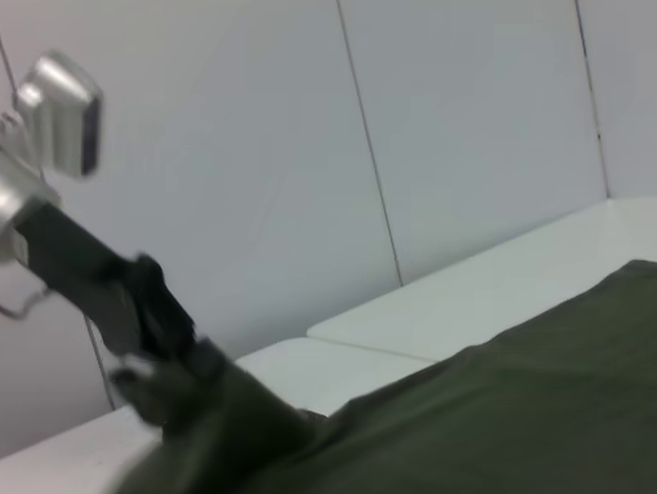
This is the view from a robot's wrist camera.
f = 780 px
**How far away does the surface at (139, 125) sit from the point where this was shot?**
87.5 centimetres

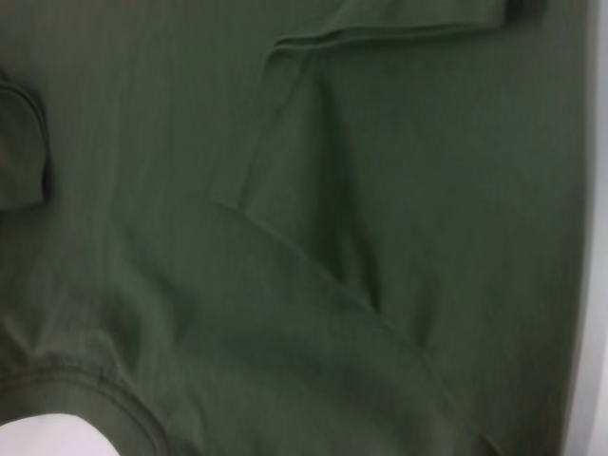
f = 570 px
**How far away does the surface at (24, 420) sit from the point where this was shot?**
35.7 centimetres

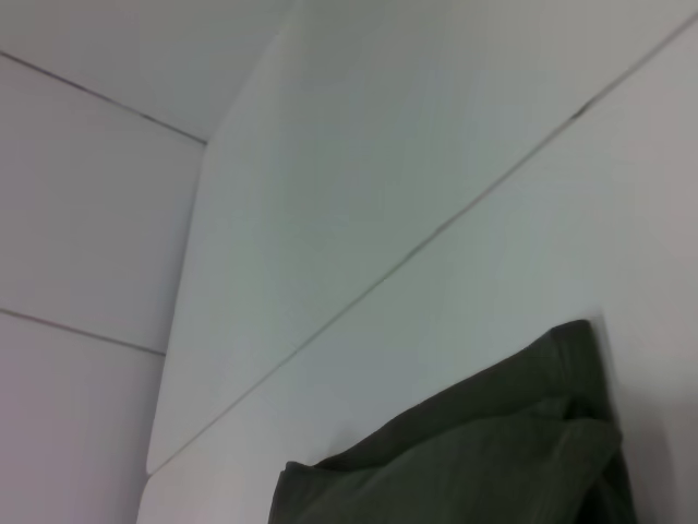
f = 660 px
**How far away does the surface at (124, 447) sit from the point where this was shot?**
90.4 centimetres

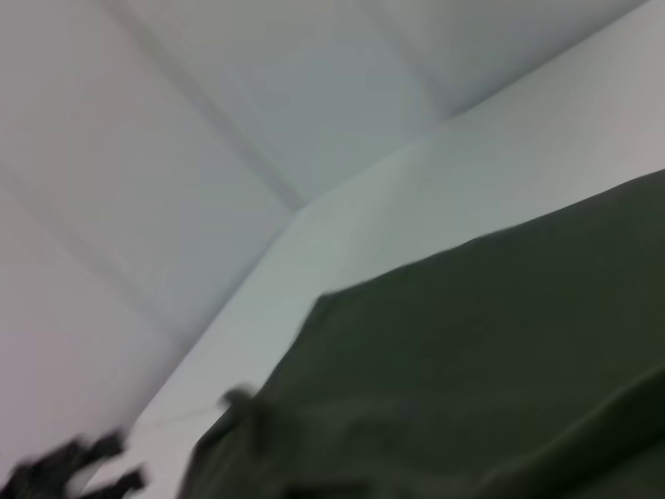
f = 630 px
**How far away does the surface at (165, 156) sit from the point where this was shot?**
110.9 centimetres

